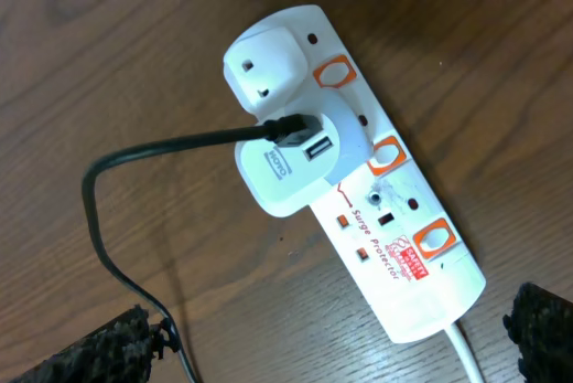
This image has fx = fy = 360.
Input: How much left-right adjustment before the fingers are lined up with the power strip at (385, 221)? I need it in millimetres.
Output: 39 millimetres right
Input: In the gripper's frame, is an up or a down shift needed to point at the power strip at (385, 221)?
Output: down
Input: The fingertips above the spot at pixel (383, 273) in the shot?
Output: no
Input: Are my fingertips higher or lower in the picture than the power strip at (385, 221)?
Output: lower
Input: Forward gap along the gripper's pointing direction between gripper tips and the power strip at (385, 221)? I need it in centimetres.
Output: 11.2 centimetres
